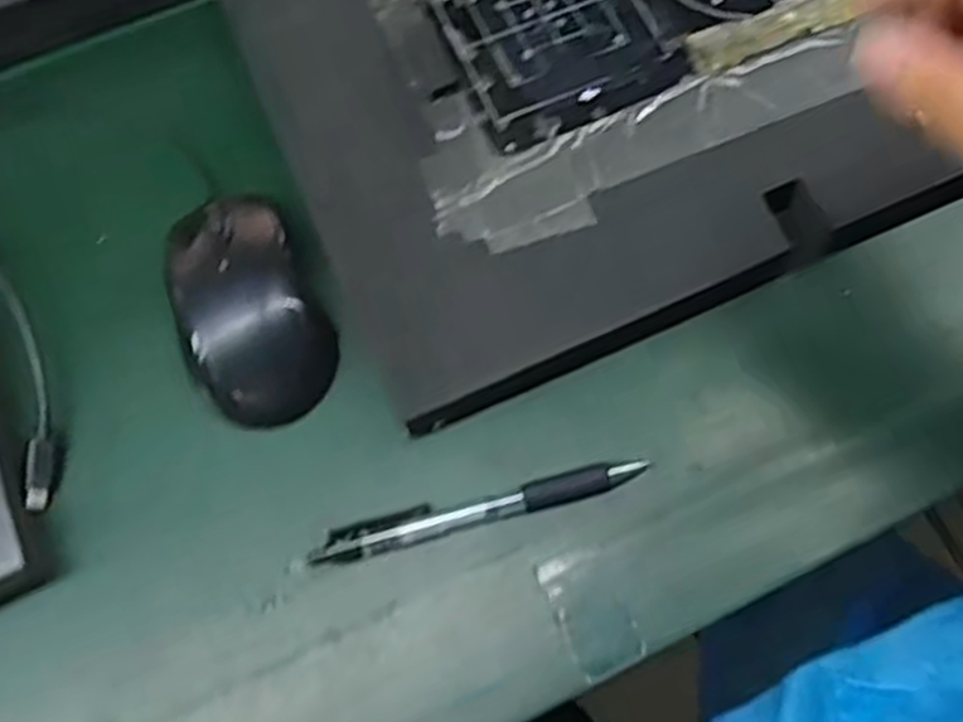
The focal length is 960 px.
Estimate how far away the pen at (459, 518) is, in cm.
39.6
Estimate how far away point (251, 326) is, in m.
0.41
